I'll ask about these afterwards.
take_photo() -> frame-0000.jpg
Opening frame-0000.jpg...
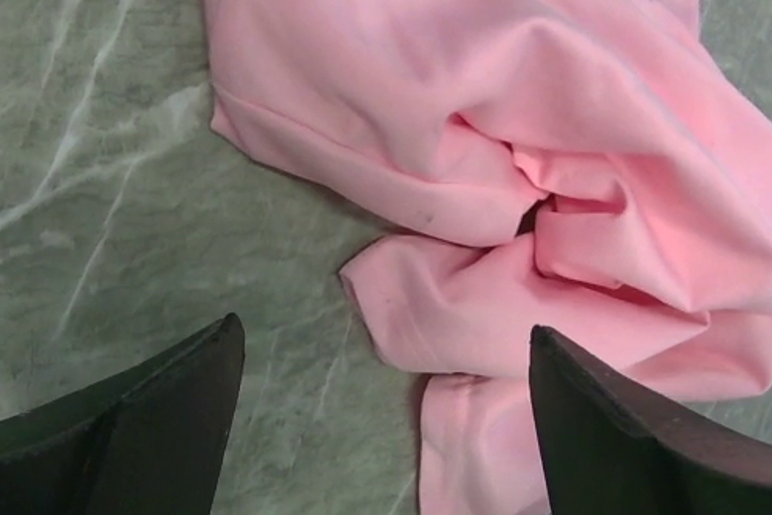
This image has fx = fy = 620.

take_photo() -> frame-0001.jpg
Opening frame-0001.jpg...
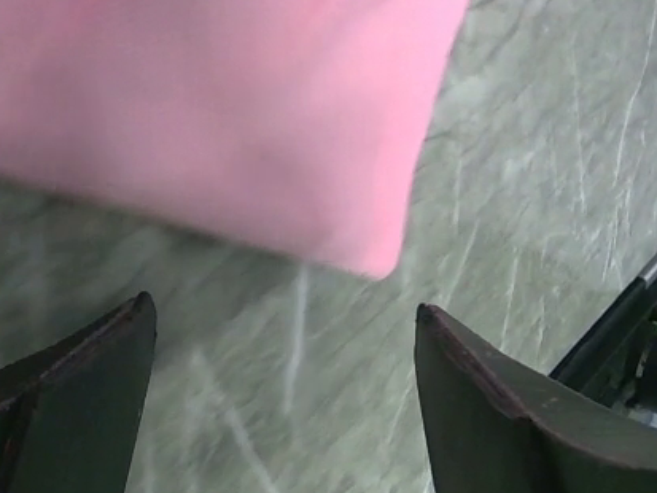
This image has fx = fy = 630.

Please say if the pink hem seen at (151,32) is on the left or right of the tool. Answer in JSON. {"result": "left"}
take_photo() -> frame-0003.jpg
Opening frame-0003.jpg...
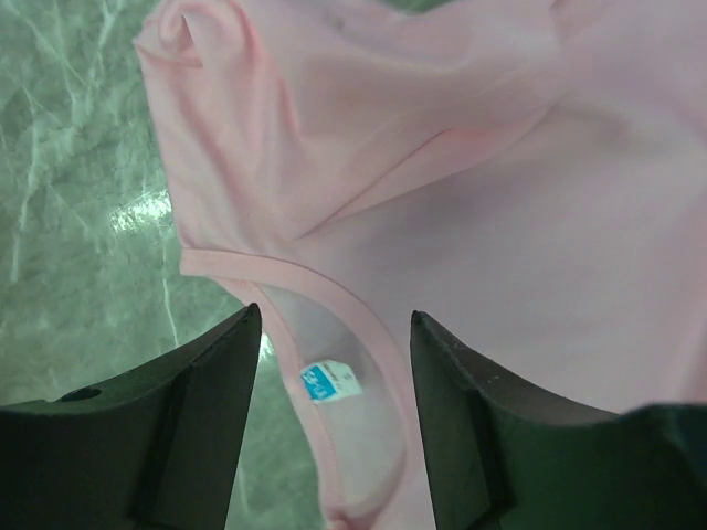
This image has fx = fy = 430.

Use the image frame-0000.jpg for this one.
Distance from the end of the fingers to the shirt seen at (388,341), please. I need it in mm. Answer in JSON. {"result_mm": 104}
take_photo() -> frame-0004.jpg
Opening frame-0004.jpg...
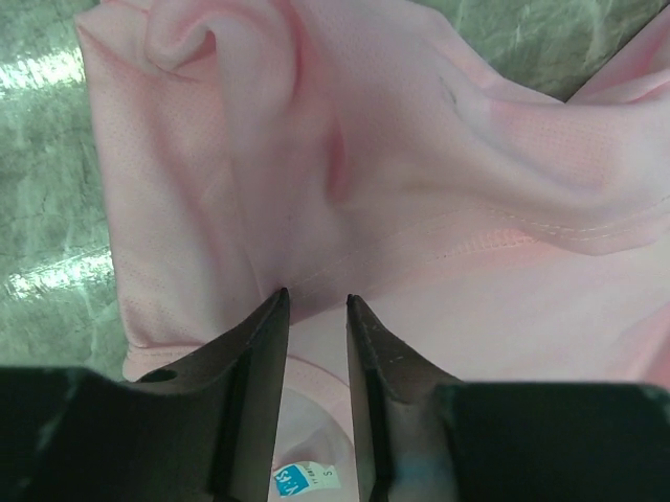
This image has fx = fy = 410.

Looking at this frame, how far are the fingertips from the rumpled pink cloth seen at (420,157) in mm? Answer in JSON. {"result_mm": 65}
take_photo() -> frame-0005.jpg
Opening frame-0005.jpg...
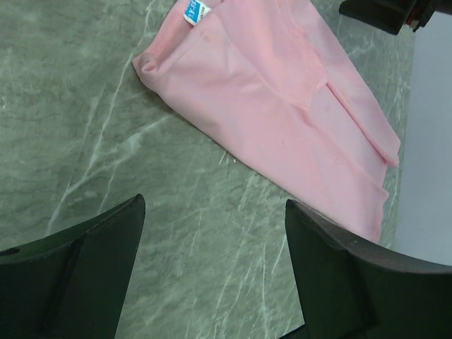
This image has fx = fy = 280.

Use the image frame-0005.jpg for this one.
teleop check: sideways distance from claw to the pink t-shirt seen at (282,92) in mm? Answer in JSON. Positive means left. {"left_mm": -79}
